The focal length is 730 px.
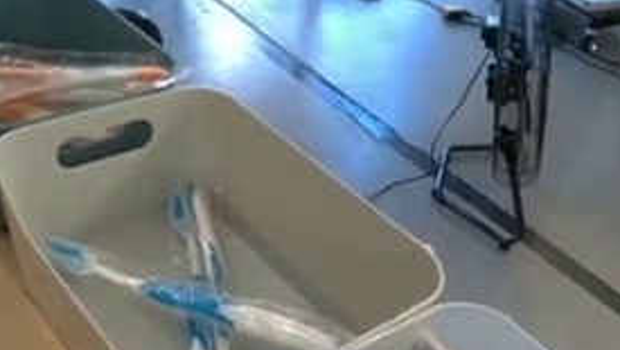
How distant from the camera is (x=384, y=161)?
2132mm

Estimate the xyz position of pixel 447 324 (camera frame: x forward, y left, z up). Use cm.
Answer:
(28.9, -5.4, -6.0)

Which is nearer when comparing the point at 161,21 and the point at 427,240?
the point at 427,240

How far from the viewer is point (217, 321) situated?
0.34 metres

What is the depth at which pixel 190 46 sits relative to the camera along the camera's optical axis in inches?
100.43

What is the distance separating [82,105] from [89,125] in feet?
0.19

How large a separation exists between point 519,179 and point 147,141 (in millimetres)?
1581

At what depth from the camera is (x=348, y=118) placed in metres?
2.30

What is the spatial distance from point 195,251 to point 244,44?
2.29 meters

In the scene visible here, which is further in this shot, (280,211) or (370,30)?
(370,30)

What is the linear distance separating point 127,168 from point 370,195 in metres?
1.60

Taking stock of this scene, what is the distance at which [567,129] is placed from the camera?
8.092ft

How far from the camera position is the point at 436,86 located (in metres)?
2.56

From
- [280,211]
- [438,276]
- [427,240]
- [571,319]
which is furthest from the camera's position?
[427,240]

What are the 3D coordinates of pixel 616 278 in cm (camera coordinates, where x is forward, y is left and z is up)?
(185.5, -76.5, -26.3)

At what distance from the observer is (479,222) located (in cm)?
193.0

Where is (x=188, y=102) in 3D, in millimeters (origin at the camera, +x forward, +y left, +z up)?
(410, 68, 39)

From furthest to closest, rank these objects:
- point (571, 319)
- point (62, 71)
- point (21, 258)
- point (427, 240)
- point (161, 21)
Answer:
point (161, 21)
point (427, 240)
point (571, 319)
point (62, 71)
point (21, 258)

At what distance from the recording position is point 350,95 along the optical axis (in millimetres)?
2413

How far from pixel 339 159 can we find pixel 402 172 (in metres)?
0.18

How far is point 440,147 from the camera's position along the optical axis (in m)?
2.22

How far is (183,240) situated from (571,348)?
1.42 metres

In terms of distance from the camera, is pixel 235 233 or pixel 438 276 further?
pixel 235 233
